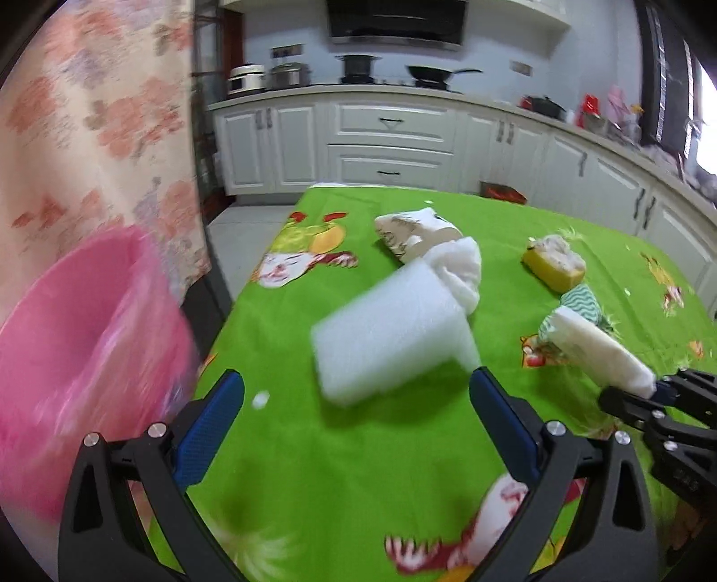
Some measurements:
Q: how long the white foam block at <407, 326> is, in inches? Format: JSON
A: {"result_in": 3.4}
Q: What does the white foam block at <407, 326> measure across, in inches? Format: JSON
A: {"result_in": 2.3}
